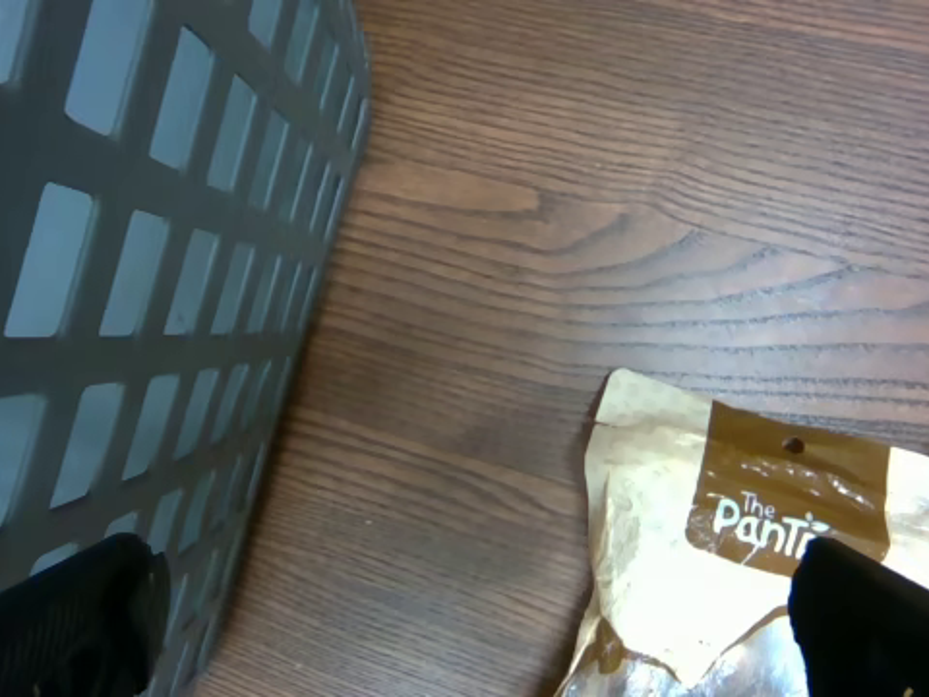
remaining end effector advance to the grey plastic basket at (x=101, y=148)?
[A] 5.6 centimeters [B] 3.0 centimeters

[A] 5.6 centimeters

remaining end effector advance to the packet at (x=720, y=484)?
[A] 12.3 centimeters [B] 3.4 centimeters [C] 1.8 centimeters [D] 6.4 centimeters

[A] 12.3 centimeters

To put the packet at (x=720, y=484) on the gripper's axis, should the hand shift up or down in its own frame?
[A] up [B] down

[B] down

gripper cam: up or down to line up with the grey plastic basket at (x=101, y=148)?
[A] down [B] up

[B] up

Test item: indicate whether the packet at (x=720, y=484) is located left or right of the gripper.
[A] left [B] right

[B] right

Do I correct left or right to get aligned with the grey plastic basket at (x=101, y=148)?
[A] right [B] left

[B] left

